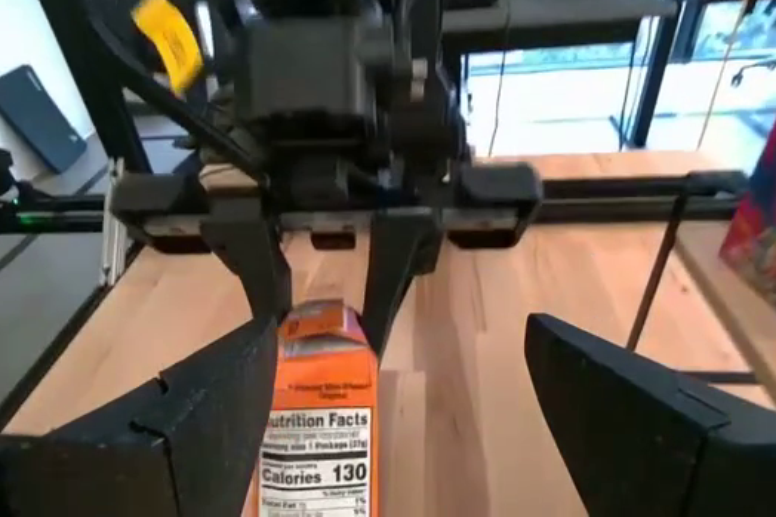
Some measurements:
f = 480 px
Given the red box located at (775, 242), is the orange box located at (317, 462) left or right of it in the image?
Left
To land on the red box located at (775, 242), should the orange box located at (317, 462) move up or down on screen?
Up
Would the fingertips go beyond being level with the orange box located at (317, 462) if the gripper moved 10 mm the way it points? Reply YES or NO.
NO
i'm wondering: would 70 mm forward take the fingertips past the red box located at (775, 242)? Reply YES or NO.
NO
